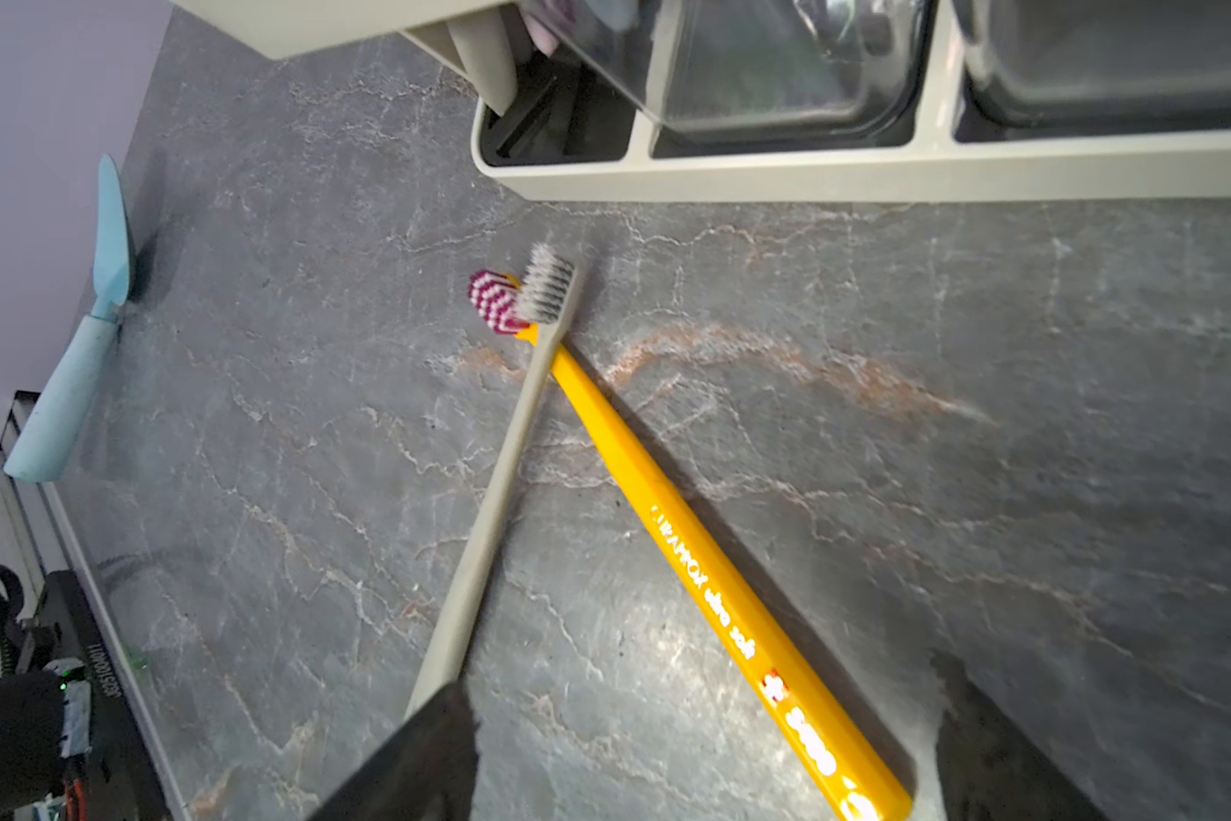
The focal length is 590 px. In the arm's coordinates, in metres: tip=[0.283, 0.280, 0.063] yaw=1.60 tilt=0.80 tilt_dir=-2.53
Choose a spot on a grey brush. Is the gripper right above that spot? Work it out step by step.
Grey brush: pixel (493, 502)
Spot straight below the gripper: (803, 659)
Gap right in the picture ≈ -0.100 m
Gap up in the picture ≈ 0.031 m
Picture right, in the arm's axes = (cos(yaw), sin(yaw)) = (cos(1.60), sin(1.60)) = (-0.029, 1.000)
Picture up, in the arm's axes = (-sin(yaw), cos(yaw)) = (-1.000, -0.029)
Move = gap right × picture right + gap up × picture up = -0.100 × (-0.029, 1.000) + 0.031 × (-1.000, -0.029) = (-0.028, -0.101) m
Target = tip + move = (0.283, 0.280) + (-0.028, -0.101) = (0.255, 0.179) m
Length of the move = √((-0.028)² + (-0.101)²) = 0.105 m
Lined up (within 0.02 m)? 0.105 ≥ 0.02, so no
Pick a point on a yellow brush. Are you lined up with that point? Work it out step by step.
Yellow brush: pixel (674, 529)
Spot straight below the gripper: (803, 659)
Gap right in the picture ≈ -0.034 m
Gap up in the picture ≈ 0.026 m
Picture right, in the arm's axes = (cos(yaw), sin(yaw)) = (cos(1.60), sin(1.60)) = (-0.029, 1.000)
Picture up, in the arm's axes = (-sin(yaw), cos(yaw)) = (-1.000, -0.029)
Move = gap right × picture right + gap up × picture up = -0.034 × (-0.029, 1.000) + 0.026 × (-1.000, -0.029) = (-0.025, -0.035) m
Target = tip + move = (0.283, 0.280) + (-0.025, -0.035) = (0.258, 0.245) m
Length of the move = √((-0.025)² + (-0.035)²) = 0.043 m
Lined up (within 0.02 m)? 0.043 ≥ 0.02, so no
